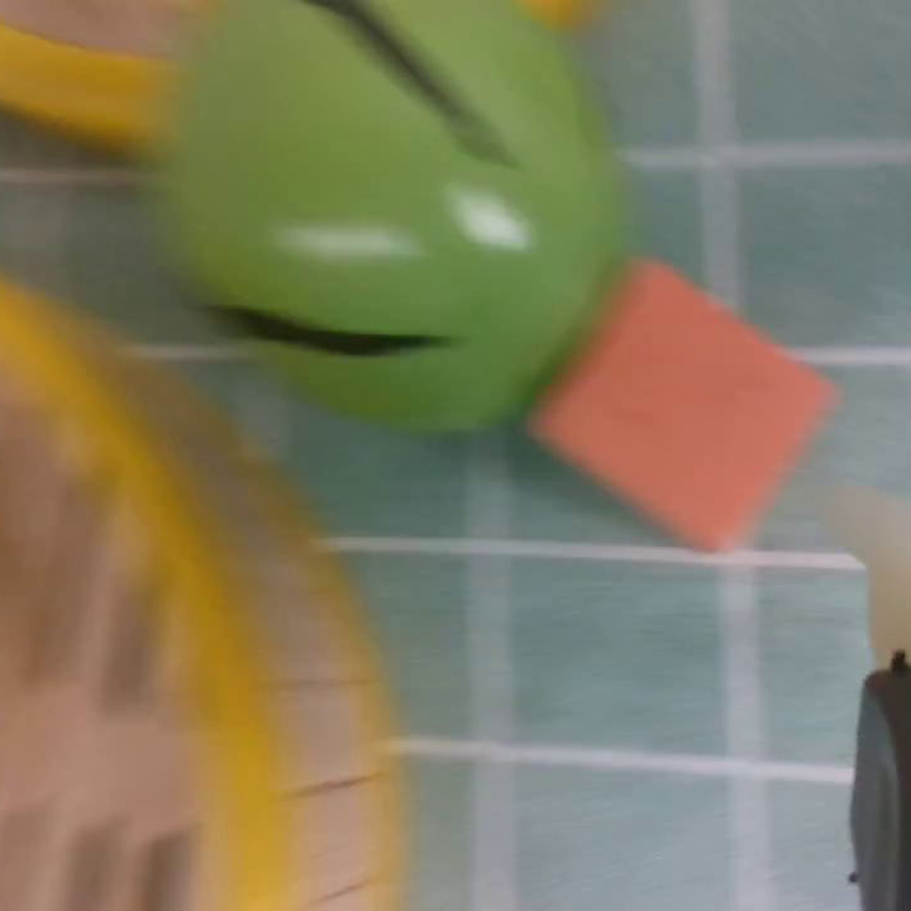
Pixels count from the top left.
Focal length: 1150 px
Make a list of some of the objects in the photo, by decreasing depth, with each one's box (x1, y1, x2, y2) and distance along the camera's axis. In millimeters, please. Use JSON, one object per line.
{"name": "orange block", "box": [531, 262, 838, 550], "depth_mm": 176}
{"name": "green toy", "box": [164, 0, 628, 429], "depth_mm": 161}

